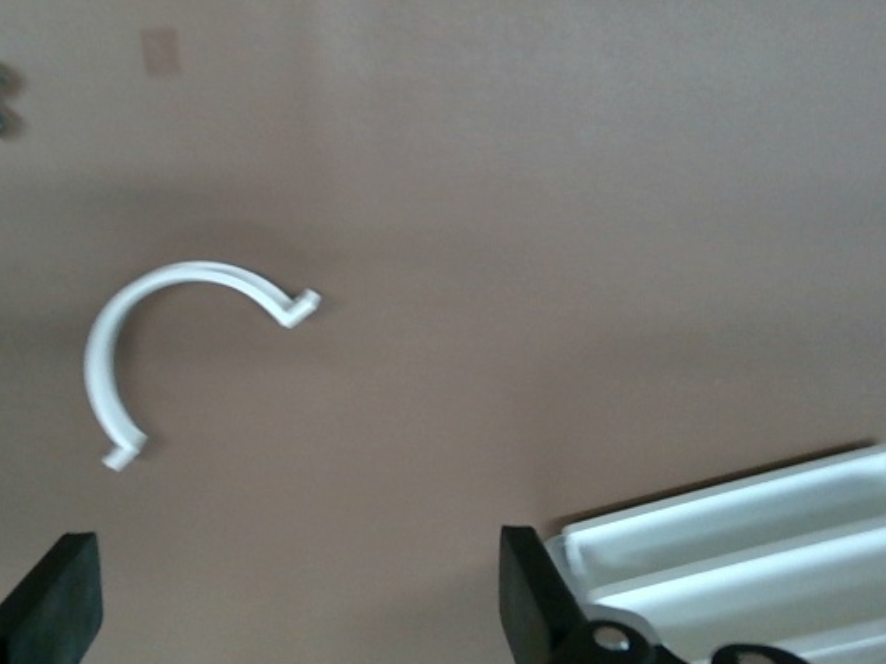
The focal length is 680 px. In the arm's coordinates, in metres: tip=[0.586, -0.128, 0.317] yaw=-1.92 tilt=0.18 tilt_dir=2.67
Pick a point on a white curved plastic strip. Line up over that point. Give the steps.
White curved plastic strip: pixel (289, 310)
Where the gripper would land: (341, 253)
Gap right in the picture ≈ -0.037 m
Gap up in the picture ≈ -0.036 m
Picture right, in the arm's axes = (cos(yaw), sin(yaw)) = (cos(-1.92), sin(-1.92)) = (-0.342, -0.940)
Picture up, in the arm's axes = (-sin(yaw), cos(yaw)) = (0.940, -0.342)
Move = gap right × picture right + gap up × picture up = -0.037 × (-0.342, -0.940) + (-0.036) × (0.940, -0.342) = (-0.021, 0.047) m
Target = tip + move = (0.586, -0.128) + (-0.021, 0.047) = (0.565, -0.081) m
Distance to move = √((-0.021)² + 0.047²) = 0.051 m
Already lined up (within 0.02 m)? 0.051 ≥ 0.02, so no
